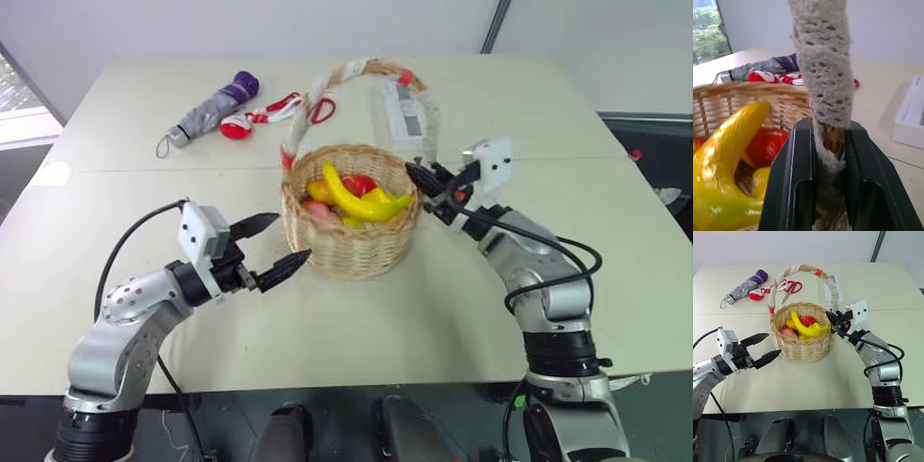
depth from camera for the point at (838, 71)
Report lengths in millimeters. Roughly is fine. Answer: The camera sees the point at (838, 71) at a depth of 60 millimetres.
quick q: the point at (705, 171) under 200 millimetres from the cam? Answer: yes
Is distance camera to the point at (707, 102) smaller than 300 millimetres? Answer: yes
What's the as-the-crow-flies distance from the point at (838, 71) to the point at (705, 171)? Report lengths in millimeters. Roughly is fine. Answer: A straight line from the point at (838, 71) to the point at (705, 171) would be 123 millimetres long.
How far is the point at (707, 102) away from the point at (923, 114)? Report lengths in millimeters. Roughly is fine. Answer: The real-world distance between the point at (707, 102) and the point at (923, 114) is approximately 282 millimetres.
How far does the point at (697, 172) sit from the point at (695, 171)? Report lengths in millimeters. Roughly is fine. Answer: The point at (695, 171) and the point at (697, 172) sit about 3 millimetres from each other.
